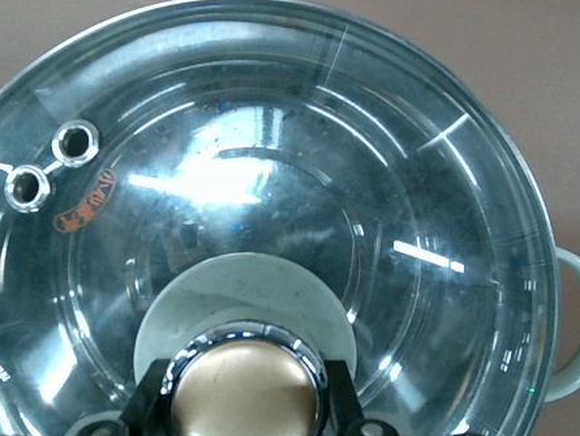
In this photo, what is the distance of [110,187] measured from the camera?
0.196m

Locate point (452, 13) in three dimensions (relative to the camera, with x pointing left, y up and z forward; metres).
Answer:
(-0.103, 0.129, 0.314)

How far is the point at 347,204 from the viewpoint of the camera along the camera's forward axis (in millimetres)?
232

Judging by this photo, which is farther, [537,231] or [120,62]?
[537,231]

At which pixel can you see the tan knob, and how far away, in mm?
(246, 401), 133 mm

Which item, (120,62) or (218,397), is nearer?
(218,397)

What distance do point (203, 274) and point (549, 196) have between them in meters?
0.270

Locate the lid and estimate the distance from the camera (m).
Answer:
(252, 178), 0.214 m

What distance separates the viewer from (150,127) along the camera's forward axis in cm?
19.3

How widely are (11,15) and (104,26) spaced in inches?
6.65

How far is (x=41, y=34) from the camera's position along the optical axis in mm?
292

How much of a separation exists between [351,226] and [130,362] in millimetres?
112

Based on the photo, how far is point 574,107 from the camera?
1.084ft

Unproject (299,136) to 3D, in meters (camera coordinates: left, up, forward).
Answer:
(-0.004, 0.034, 0.212)

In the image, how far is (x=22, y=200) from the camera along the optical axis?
182mm

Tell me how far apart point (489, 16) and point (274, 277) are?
25.2cm

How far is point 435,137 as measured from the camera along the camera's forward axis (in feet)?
0.663

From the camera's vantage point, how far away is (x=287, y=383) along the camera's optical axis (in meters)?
0.134
